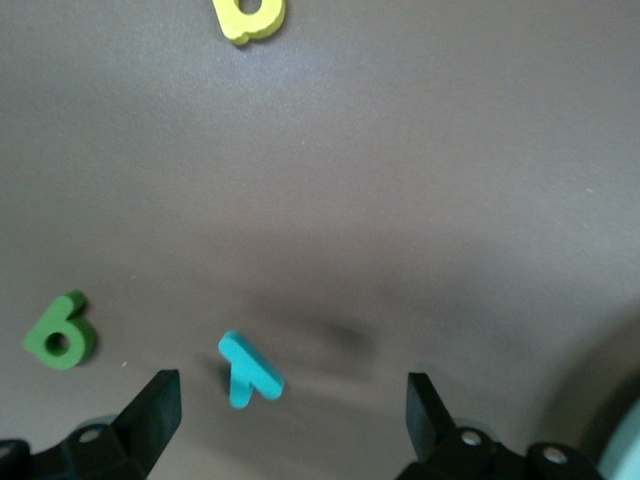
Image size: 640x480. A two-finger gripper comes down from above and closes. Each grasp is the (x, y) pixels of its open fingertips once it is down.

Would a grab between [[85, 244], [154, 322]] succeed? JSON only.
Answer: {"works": false, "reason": "misses"}

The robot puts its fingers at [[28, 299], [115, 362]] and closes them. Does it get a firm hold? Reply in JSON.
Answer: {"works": true}

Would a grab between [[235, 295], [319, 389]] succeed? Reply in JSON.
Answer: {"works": false, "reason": "misses"}

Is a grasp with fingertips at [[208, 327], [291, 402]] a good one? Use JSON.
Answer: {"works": true}

